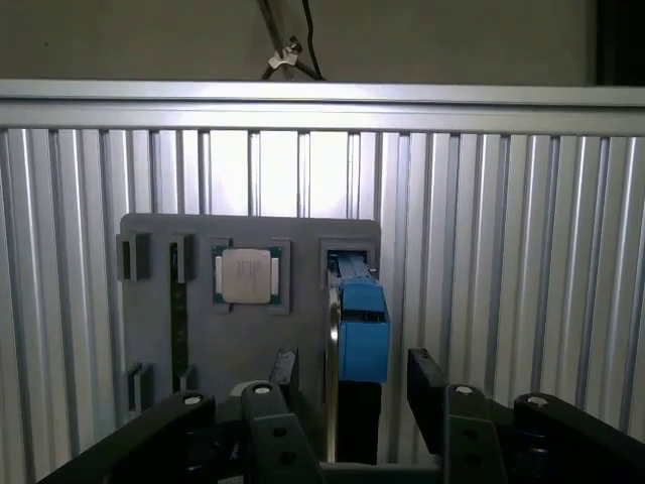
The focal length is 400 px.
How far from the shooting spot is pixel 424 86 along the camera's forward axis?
0.31 m

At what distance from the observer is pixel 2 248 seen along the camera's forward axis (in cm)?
32.2

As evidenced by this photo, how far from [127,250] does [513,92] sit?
0.32 metres

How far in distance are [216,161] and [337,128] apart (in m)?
0.10

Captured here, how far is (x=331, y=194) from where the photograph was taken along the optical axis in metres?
0.32

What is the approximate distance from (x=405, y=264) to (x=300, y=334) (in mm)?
102

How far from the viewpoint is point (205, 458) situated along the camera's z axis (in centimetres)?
10.0

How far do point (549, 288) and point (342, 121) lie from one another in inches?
8.64

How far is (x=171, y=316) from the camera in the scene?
0.980 feet

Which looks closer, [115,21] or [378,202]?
[378,202]

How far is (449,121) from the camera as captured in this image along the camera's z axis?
0.31 m

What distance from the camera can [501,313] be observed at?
1.084ft

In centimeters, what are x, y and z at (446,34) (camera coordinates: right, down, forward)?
(32.0, -54.8, 102.2)

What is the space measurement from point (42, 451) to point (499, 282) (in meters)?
0.42

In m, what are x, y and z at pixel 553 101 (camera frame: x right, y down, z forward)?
(0.180, -0.114, 0.308)

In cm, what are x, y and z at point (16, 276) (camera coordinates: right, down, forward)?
(-25.6, 2.5, 32.8)

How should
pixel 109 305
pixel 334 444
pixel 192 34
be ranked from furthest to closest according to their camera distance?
1. pixel 192 34
2. pixel 109 305
3. pixel 334 444

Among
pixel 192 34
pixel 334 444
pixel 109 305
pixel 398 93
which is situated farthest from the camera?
pixel 192 34

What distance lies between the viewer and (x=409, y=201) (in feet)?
1.05

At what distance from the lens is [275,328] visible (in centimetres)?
32.3

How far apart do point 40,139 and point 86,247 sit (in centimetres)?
9.1

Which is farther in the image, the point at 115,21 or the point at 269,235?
the point at 115,21
